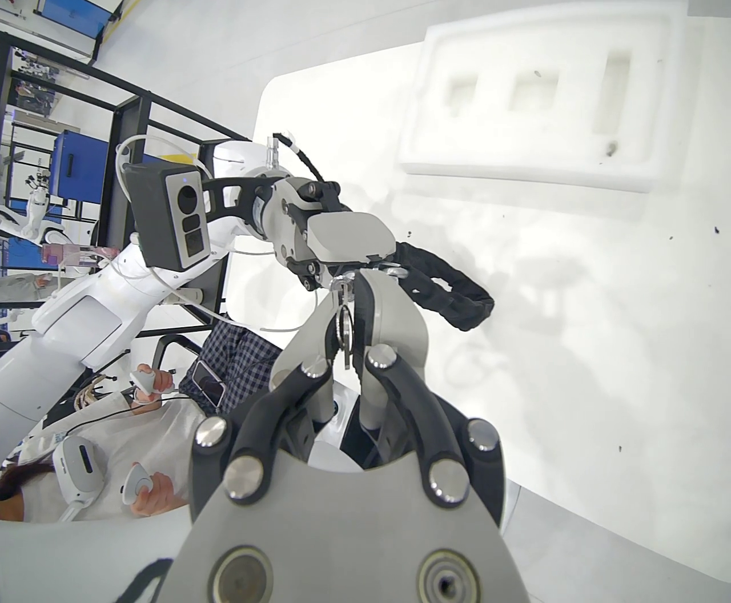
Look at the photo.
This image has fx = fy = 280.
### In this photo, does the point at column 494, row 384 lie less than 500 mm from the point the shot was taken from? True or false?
true

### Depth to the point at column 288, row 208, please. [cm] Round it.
Roughly 20 cm.

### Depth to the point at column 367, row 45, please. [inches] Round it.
45 in or so.

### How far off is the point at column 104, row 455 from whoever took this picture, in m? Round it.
Looks like 0.60 m.

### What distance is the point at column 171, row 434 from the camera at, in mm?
Estimated at 706 mm.

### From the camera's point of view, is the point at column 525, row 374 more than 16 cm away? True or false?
true

